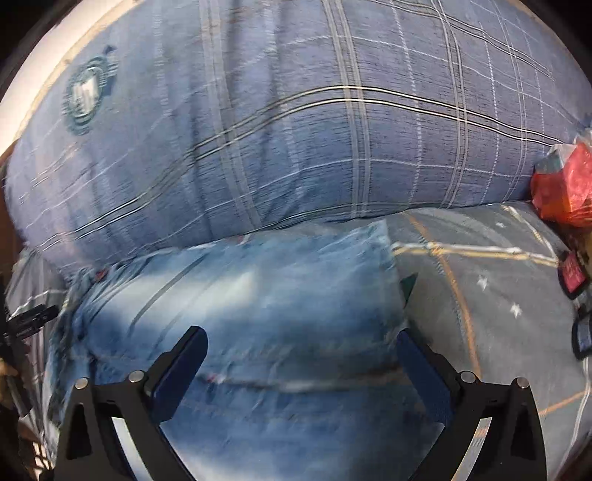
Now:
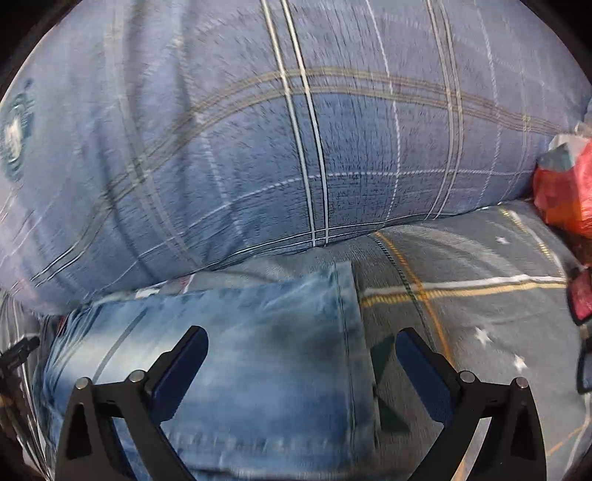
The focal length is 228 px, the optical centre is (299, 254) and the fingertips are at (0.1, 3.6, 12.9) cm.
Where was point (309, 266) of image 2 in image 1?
[352, 227]
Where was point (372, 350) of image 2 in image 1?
[401, 282]
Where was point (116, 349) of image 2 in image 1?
[168, 289]
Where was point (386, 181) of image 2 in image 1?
[410, 170]
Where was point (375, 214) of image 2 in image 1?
[401, 195]
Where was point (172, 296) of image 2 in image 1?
[233, 245]
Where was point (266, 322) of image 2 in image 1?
[319, 260]
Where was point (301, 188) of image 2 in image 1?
[352, 167]
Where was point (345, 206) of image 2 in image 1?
[380, 185]
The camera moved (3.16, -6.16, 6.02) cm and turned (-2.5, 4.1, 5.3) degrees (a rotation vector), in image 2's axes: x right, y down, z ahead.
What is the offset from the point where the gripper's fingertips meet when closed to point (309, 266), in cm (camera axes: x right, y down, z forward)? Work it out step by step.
Match in image 1: (352, 227)
Lens distortion: small
Without the rotation = (352, 227) rotated by (2.5, -4.1, -5.3) degrees = (332, 213)
Parallax in y = 213 - 266 = -53 px
Pixels from centre = 213 - 254 = -41 px
Depth = (focal length * move down - pixels from centre * move ahead) / parallax = (228 * (-6.16) - (-41) * 6.02) / (-53) = (-1404.48 - (-246.82)) / (-53) = -1157.66 / (-53) = 21.8 cm
Right of the camera = (x - centre x) * depth / focal length = (309 - 299) * 21.8 / 228 = 1.0 cm
Down from the camera = (y - centre y) * depth / focal length = (266 - 254) * 21.8 / 228 = 1.1 cm
Offset = (right, down, depth) - fingertips = (1.0, 1.1, 21.8) - (0.1, 3.6, 12.9) = (0.9, -2.5, 8.9) cm
If I closed now, would that point be between the fingertips? no
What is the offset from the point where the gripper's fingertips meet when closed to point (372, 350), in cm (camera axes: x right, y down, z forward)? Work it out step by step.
Match in image 1: (401, 282)
Lens distortion: too large to triangulate
Depth by eye: about 14.9 cm
Right of the camera: about 5.3 cm
Down from the camera: about 7.0 cm
Offset = (right, down, depth) - fingertips = (5.3, 7.0, 14.9) - (0.1, 3.6, 12.9) = (5.2, 3.4, 2.0) cm
If I closed now, would that point be between the fingertips? no
